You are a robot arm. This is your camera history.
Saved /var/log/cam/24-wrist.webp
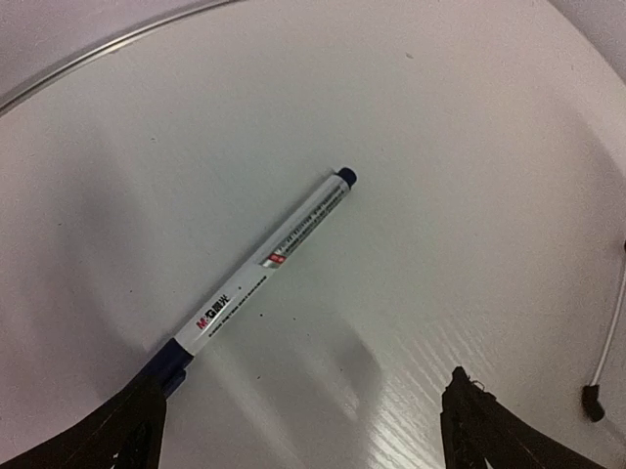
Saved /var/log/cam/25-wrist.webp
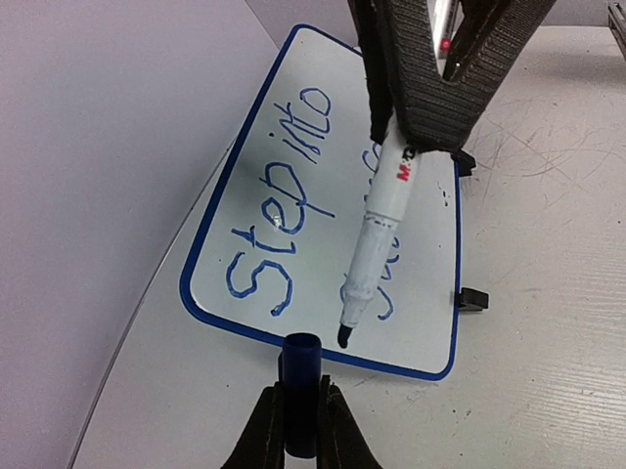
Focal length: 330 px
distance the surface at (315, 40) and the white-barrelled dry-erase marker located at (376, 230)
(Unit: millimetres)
289
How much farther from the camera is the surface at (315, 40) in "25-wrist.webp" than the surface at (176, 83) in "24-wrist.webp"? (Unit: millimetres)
140
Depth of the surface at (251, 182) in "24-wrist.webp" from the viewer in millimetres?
142
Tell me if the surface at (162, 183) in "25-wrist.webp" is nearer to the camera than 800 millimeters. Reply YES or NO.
YES
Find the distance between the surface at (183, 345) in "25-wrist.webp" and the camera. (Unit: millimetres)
425
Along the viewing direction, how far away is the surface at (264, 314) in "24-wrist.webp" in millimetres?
123
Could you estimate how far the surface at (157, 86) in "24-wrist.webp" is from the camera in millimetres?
152
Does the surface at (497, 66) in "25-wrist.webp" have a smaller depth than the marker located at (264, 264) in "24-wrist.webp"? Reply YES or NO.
YES
